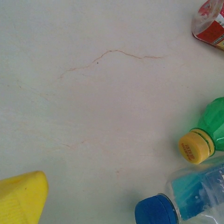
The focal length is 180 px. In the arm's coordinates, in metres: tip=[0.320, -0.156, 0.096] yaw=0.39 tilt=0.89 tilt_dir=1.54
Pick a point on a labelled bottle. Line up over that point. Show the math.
Labelled bottle: pixel (205, 191)
Going straight down, the gripper lands at: (98, 179)
Offset right in the picture ~ 0.073 m
Offset up in the picture ~ -0.010 m
Picture right, in the arm's axes = (cos(yaw), sin(yaw)) = (cos(0.39), sin(0.39)) = (0.925, 0.380)
Picture up, in the arm's axes = (-sin(yaw), cos(yaw)) = (-0.380, 0.925)
Move = offset right * picture right + offset up * picture up = 0.073 * (0.925, 0.380) + (-0.010) * (-0.380, 0.925) = (0.071, 0.018) m
New position = tip + move = (0.320, -0.156) + (0.071, 0.018) = (0.391, -0.138) m
Length of the move = sqrt(0.071**2 + 0.018**2) = 0.073 m
Already lined up (within 0.02 m)? 0.073 >= 0.02, so no
